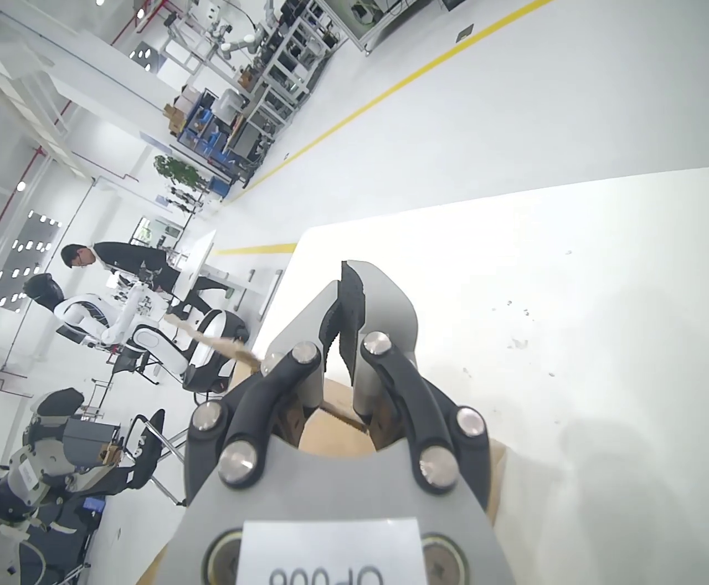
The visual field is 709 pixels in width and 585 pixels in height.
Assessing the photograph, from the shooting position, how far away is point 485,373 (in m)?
0.279

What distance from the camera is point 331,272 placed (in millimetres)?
600

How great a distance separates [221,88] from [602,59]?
6.245m

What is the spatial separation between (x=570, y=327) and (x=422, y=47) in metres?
2.619

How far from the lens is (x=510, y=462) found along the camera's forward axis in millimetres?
231

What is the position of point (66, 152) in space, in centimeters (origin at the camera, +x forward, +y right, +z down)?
(544.6, -610.5, -287.8)

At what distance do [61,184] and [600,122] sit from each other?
9092 mm

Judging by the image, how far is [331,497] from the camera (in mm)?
54

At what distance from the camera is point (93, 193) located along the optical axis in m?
5.981

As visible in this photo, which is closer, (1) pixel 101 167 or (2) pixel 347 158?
(2) pixel 347 158

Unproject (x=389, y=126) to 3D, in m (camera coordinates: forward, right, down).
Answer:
(1.901, 0.336, -1.139)

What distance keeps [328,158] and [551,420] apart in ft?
8.754

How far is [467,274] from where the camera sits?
0.341 metres

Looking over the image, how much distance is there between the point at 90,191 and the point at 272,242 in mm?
6313

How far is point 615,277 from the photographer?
22.3 centimetres

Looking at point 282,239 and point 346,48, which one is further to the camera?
point 346,48

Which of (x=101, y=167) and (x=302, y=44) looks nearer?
(x=302, y=44)

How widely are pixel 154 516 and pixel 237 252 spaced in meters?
2.894

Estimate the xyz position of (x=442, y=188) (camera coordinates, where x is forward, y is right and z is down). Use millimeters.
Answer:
(1286, 487, -463)

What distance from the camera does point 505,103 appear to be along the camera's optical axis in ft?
3.854

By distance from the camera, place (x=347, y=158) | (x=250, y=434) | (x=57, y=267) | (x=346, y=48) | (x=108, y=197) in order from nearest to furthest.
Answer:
(x=250, y=434), (x=347, y=158), (x=346, y=48), (x=57, y=267), (x=108, y=197)

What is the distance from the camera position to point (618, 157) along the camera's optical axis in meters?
0.751

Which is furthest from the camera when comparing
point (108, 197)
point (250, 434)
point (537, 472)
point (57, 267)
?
point (108, 197)
